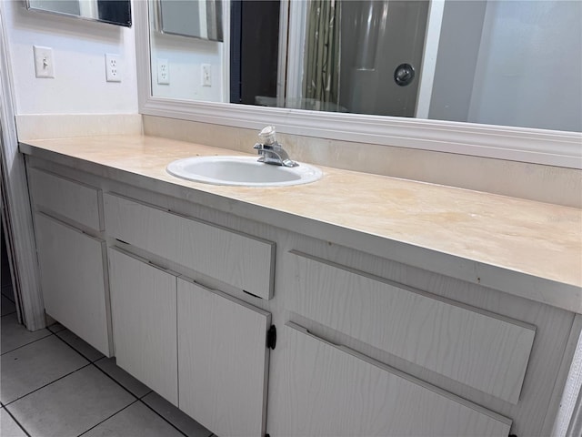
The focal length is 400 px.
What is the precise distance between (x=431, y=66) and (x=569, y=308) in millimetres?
1420

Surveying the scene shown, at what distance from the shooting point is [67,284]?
4.75 ft

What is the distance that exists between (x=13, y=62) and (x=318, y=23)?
4.36ft

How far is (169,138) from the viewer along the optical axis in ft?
5.76

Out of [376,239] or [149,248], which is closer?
[376,239]

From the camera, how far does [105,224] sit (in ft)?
4.00

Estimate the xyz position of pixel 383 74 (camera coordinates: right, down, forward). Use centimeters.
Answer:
(53, -83, 228)

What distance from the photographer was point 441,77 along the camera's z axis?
82.7 inches

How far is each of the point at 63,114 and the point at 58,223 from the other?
47cm

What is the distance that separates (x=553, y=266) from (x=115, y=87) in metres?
1.74

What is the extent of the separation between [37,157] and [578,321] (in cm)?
162

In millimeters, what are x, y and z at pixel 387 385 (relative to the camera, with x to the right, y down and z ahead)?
(177, 305, 725)

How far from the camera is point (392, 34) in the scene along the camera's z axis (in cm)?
226

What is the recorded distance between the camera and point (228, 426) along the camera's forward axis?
102 cm

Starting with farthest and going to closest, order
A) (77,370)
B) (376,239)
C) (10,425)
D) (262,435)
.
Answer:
(77,370) > (10,425) > (262,435) > (376,239)

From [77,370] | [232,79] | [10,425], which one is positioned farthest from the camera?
[232,79]

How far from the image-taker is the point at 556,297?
1.74 ft

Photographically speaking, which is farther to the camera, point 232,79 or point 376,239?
point 232,79

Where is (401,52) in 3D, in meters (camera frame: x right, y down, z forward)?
(0.62, -0.94, 2.24)

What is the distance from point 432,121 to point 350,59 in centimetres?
135

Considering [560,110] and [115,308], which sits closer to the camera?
[115,308]

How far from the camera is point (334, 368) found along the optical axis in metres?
0.79

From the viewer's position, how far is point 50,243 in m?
1.48
